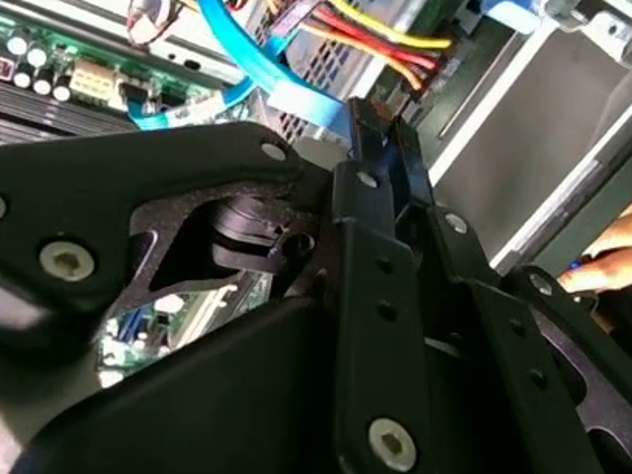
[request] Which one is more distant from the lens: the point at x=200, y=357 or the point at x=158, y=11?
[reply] the point at x=158, y=11
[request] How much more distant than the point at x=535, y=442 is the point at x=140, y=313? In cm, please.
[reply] 35.6 cm
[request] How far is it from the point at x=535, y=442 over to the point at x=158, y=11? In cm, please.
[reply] 26.8 cm
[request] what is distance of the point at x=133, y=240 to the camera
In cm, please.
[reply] 9.5 cm
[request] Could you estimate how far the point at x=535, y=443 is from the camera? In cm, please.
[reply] 7.5 cm
